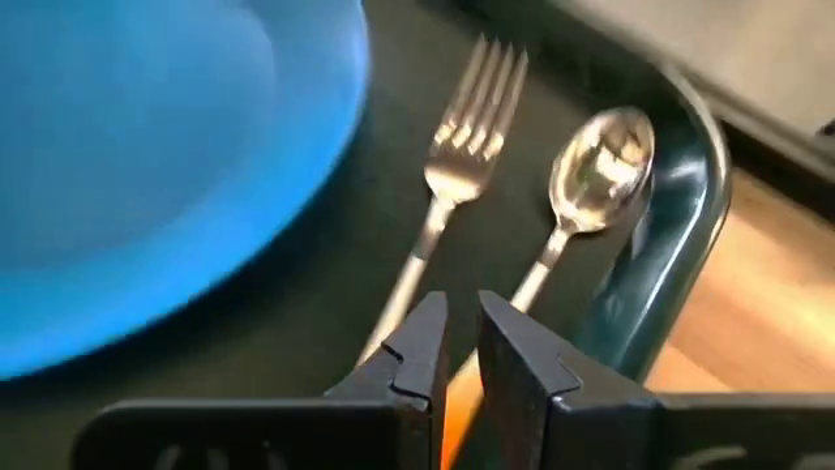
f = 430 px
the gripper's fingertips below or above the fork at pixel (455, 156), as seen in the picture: Below.
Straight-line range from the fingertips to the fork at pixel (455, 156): 8.7 centimetres.
